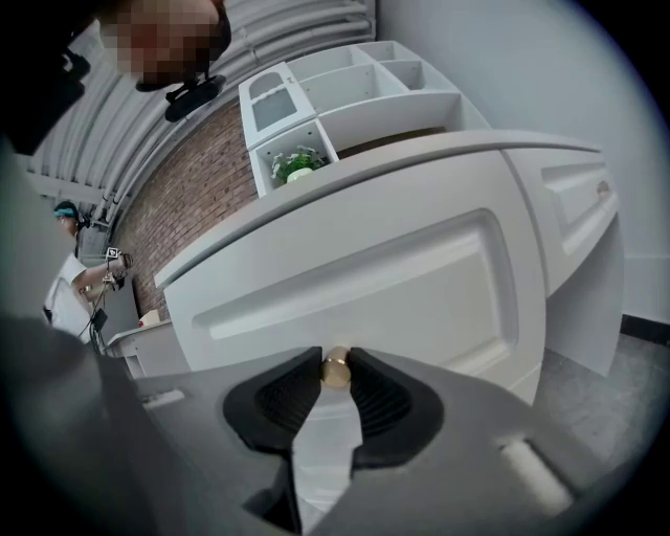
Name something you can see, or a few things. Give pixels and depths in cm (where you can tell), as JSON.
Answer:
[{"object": "green plant", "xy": [293, 163], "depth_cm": 51.9}, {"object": "white shelf", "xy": [360, 110]}, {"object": "small brass knob", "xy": [336, 366], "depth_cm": 9.6}, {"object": "white drawer", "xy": [376, 277], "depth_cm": 10.8}]

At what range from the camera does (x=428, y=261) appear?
103 millimetres

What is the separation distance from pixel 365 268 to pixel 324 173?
0.244 ft

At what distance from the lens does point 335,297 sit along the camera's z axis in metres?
0.112

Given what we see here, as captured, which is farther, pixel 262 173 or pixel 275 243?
pixel 262 173

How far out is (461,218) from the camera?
0.317 feet

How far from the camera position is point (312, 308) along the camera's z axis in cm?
11.3

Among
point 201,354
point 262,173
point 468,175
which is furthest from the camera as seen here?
point 262,173

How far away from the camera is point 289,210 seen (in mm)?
110

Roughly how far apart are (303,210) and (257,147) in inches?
25.58

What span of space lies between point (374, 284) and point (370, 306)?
1.6 centimetres

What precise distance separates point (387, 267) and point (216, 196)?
124.9 centimetres

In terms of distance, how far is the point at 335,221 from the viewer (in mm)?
105

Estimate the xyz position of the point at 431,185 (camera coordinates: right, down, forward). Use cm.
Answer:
(6.8, -5.8, 9.6)

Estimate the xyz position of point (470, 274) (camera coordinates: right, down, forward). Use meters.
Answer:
(0.100, 0.005, 0.098)

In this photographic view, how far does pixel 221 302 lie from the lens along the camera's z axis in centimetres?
11.8

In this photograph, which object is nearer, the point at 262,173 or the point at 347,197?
the point at 347,197

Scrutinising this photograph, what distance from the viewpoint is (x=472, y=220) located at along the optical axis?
9.7cm
